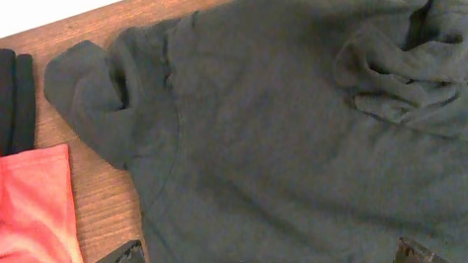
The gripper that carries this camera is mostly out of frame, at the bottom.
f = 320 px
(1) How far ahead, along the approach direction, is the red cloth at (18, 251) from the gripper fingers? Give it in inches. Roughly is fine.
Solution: 5 in or so.
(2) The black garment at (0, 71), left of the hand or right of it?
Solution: Looks like left.
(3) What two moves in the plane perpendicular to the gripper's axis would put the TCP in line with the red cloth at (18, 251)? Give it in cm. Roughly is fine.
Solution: Move the gripper 21 cm left and 13 cm down.
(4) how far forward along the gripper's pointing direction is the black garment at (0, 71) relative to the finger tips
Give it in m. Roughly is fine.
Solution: Roughly 0.25 m ahead of the tips.
